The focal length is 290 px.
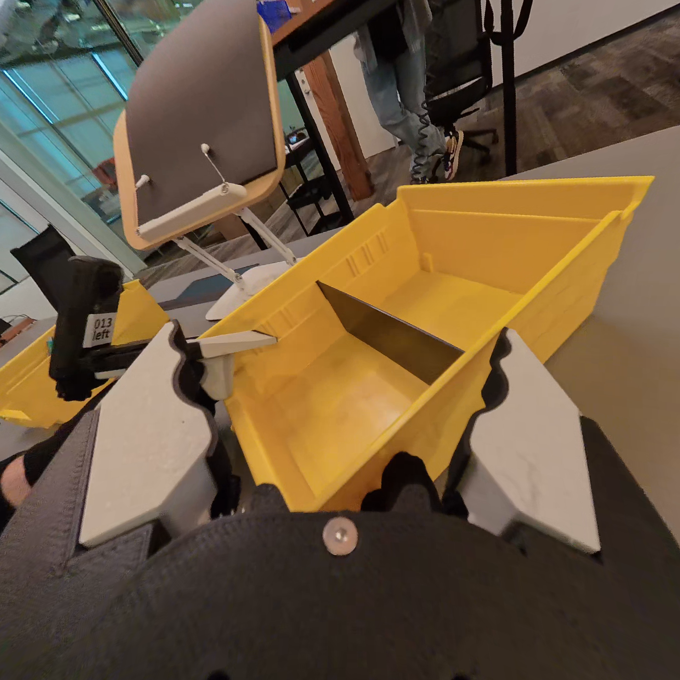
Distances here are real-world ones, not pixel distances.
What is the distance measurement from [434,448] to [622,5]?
4.72 metres

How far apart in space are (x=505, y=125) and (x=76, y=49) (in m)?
6.17

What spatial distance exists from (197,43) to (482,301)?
0.54m

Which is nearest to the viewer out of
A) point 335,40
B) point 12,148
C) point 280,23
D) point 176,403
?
point 176,403

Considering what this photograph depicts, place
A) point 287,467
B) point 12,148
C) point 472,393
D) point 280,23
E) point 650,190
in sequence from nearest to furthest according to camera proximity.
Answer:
point 472,393, point 287,467, point 650,190, point 280,23, point 12,148

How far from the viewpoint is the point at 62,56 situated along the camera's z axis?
409.7 centimetres

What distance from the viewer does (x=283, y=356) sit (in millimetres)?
313

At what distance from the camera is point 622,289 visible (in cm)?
23.6

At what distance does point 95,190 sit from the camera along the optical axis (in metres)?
4.41

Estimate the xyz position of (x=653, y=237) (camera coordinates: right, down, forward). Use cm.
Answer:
(28.3, -9.2, 25.7)

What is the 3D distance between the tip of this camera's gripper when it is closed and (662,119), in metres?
2.60

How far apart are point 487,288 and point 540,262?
2.39 inches

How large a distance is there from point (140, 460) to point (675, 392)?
27.4cm

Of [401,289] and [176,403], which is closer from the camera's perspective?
[176,403]

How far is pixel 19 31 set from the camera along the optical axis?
10.559 feet

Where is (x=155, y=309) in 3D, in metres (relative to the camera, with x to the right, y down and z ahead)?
(-0.402, -0.066, 0.621)

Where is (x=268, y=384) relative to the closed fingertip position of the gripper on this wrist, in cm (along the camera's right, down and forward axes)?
(-8.0, 6.4, 16.2)

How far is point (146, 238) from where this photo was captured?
0.45 m

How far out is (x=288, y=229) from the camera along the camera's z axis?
3054 millimetres

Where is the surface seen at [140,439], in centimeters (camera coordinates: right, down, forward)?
(-4.9, 2.4, 7.0)

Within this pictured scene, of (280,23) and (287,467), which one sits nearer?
(287,467)

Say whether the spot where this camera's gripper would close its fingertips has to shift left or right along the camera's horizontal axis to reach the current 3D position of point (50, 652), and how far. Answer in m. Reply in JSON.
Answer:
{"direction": "left", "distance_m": 0.041}

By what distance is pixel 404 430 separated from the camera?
130 millimetres

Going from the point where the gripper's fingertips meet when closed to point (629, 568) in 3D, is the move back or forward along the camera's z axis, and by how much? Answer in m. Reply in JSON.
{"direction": "back", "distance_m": 0.103}

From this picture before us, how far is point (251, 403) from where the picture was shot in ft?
0.89

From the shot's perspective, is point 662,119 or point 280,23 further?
point 662,119

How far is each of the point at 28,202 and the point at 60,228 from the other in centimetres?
43.4
